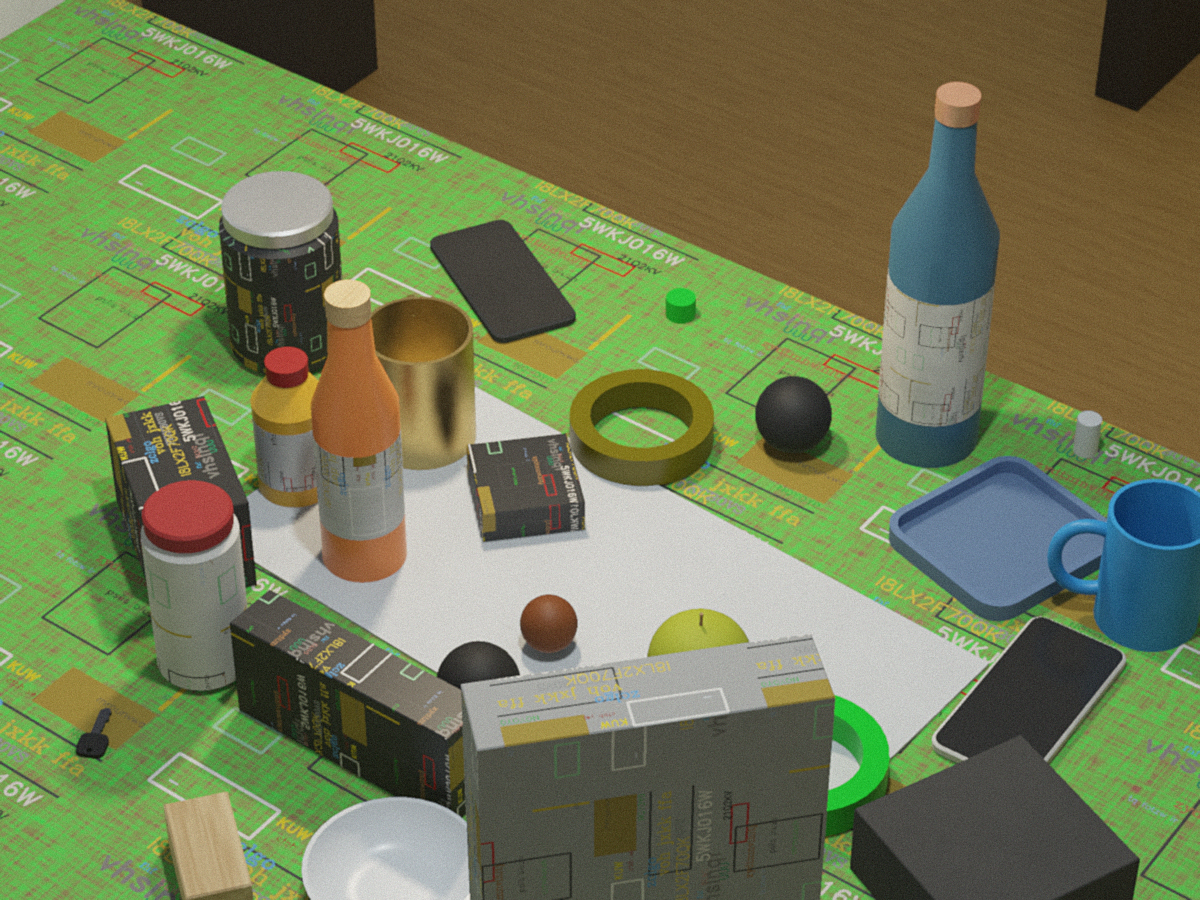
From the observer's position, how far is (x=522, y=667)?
1995mm

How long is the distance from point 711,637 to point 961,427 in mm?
318

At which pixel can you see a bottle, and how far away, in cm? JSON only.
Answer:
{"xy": [357, 446], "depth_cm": 197.9}

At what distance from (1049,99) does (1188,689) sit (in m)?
2.229

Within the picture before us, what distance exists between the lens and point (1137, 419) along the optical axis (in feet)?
11.711

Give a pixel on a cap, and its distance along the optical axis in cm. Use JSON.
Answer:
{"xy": [680, 305], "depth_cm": 227.8}

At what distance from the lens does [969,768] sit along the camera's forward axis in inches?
72.84

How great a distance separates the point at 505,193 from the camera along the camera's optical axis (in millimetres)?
2422

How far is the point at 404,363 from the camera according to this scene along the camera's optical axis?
6.854 feet

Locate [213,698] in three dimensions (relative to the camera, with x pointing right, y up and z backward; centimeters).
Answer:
(-26.0, -16.7, -197.5)

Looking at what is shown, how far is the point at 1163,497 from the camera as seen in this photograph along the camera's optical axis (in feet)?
6.593

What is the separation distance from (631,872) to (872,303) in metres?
2.170

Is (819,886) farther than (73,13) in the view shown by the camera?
No

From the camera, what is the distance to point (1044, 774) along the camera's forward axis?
72.69 inches

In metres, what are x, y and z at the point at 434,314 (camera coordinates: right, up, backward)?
(-0.121, 0.099, -2.154)

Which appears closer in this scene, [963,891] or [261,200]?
[963,891]

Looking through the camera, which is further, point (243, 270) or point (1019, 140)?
point (1019, 140)

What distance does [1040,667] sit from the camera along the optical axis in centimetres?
198.8

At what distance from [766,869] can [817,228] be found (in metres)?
2.275
